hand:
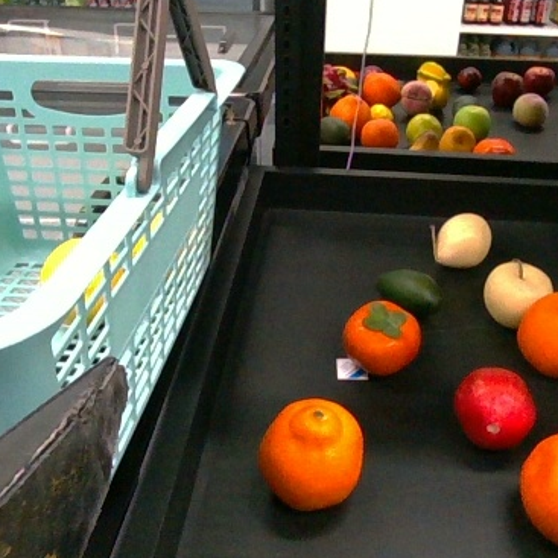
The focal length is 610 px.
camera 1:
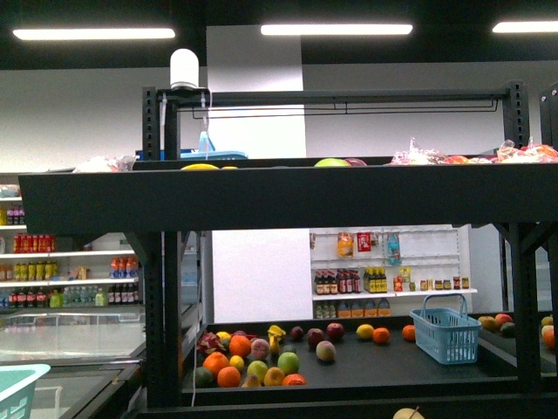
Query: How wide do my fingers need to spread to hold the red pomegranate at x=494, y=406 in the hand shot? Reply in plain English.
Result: About 7.6 centimeters, judging by the image.
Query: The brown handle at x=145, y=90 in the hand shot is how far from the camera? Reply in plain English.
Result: It's 29.7 centimeters away.
